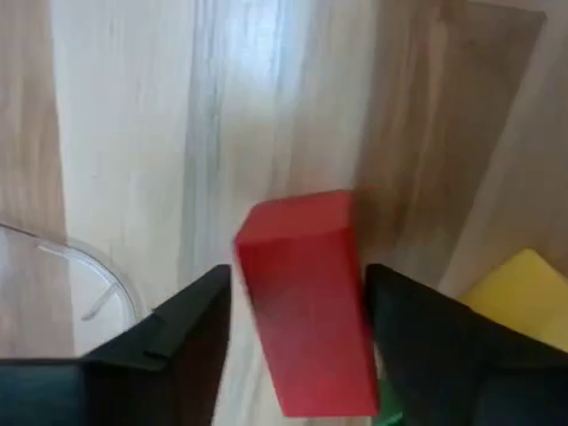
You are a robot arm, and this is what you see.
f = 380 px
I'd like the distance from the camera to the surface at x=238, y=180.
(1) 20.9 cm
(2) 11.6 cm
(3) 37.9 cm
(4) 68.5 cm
(2)
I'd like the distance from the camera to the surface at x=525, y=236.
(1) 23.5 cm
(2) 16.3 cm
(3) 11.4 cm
(3)
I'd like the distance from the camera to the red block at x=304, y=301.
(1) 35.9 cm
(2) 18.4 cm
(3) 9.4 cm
(3)
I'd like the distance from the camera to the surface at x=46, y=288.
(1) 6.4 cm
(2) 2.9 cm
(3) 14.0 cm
(3)
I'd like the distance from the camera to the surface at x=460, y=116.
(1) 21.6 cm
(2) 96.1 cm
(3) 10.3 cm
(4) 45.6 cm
(3)
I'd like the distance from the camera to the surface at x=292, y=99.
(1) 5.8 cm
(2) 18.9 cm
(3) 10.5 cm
(3)
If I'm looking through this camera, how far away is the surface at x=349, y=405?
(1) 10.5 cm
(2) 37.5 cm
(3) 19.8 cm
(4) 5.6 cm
(1)
